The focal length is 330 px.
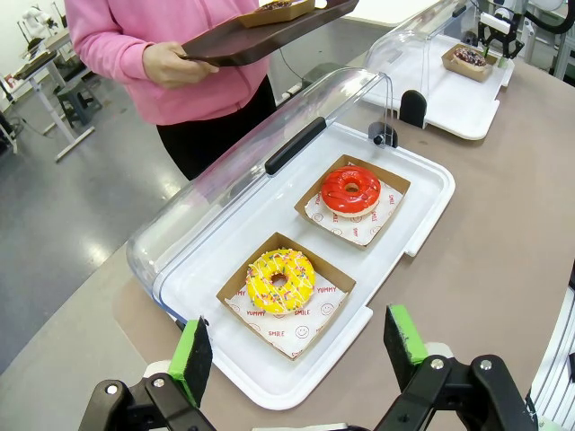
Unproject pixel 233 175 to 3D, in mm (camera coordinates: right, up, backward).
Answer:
(-57, 48, -340)

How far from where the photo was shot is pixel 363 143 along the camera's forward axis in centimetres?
57.5

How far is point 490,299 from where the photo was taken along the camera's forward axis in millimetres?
387

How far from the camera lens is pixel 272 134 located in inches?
14.23

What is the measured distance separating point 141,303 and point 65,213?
2103 mm

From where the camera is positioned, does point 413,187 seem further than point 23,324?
No

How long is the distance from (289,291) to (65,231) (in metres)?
2.167

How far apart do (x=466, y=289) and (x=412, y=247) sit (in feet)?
0.334

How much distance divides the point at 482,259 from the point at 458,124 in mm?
304

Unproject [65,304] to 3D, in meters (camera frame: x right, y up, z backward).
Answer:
(-1.290, -0.490, -1.539)

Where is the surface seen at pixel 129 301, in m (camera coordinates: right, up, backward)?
(-0.264, -0.135, -0.491)

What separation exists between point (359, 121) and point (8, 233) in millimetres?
2926

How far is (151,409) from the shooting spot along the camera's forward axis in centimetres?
8.3

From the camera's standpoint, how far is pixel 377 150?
558 mm

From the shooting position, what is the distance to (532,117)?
1.909 feet

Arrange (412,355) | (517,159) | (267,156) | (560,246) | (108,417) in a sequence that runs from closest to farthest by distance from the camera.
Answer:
(108,417) < (412,355) < (267,156) < (560,246) < (517,159)

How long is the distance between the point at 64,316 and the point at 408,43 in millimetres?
1983

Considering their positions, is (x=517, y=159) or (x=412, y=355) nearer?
(x=412, y=355)

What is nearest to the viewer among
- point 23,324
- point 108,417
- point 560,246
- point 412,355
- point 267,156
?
point 108,417

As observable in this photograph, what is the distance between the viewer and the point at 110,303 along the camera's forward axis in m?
1.502

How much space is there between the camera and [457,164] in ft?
1.755

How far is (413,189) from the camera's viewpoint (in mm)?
509

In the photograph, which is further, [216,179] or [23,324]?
[23,324]
